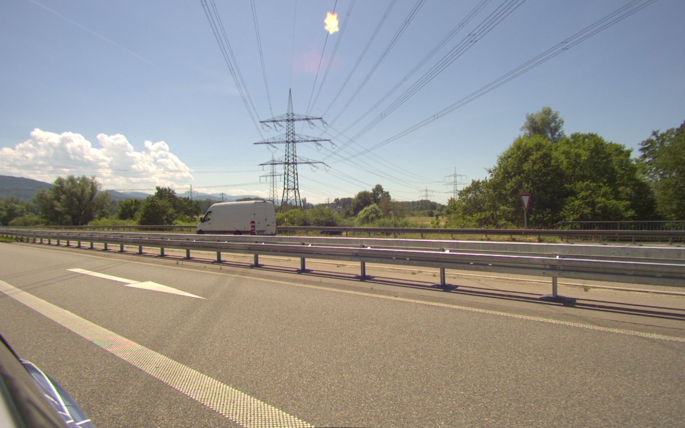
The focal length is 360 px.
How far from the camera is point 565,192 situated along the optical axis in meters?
33.6

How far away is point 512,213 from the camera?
3483cm

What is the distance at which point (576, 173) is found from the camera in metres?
38.6

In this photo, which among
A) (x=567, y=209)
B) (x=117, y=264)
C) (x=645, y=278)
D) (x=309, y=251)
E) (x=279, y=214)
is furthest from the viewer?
(x=567, y=209)

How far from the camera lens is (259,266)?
10.9m

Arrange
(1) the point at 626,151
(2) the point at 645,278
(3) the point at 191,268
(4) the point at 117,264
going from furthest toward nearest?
1. (1) the point at 626,151
2. (4) the point at 117,264
3. (3) the point at 191,268
4. (2) the point at 645,278

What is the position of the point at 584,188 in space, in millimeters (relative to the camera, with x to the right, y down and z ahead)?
(22676, -2148, 32639)

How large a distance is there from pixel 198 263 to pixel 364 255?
6633mm

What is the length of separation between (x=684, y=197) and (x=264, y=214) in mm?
34809

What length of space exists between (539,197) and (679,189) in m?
10.4

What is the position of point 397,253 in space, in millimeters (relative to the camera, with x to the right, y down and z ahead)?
(1289, 851, 7623)

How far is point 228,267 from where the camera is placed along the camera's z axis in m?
10.9

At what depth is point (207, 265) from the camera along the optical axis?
11.4 m

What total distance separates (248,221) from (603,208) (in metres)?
29.7

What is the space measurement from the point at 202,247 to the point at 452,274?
26.9ft

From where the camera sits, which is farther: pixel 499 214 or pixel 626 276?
pixel 499 214

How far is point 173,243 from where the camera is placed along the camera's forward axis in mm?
13372

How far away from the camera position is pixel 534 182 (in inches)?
1343

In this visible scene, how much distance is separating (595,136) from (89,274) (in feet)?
137

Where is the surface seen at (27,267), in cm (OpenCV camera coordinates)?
(-1032, 177, 1186)

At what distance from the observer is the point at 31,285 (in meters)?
8.23

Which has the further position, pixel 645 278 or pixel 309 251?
pixel 309 251

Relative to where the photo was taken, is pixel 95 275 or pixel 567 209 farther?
pixel 567 209
